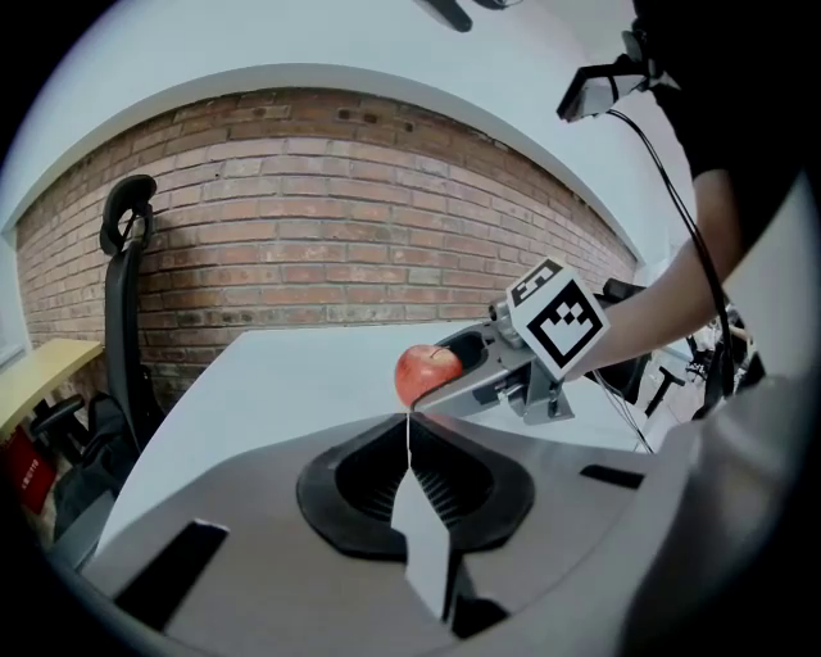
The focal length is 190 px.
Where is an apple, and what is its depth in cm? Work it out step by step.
Location: (423, 374)
Opposite edges: (395, 386), (450, 351)
Size in pixels = √((450 − 395)² + (386 − 351)²) = 65 px
True size ≈ 6.9 cm
Distance from the camera = focal length × true size ÷ size in pixels = 190 × 6.9 ÷ 65 = 20.2 cm
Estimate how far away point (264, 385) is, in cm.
27.8
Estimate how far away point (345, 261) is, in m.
0.516
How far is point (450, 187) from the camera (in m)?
0.544
